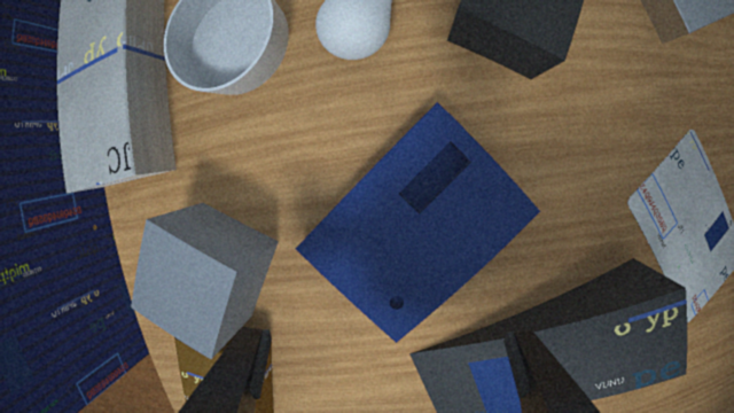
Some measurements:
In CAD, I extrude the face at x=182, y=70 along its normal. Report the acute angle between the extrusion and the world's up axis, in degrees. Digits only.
87
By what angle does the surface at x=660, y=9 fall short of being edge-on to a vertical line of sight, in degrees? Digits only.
0
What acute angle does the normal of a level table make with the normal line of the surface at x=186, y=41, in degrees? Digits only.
86
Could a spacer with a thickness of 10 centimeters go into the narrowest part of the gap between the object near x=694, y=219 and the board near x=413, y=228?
No.
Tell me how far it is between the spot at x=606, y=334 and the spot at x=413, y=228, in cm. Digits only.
9
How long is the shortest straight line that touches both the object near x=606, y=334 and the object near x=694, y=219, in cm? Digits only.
1
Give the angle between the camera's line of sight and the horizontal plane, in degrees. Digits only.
79
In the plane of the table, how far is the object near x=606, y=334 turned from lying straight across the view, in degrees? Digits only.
23
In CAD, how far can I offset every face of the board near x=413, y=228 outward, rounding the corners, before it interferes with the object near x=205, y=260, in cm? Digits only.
1
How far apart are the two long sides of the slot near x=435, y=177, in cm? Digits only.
1
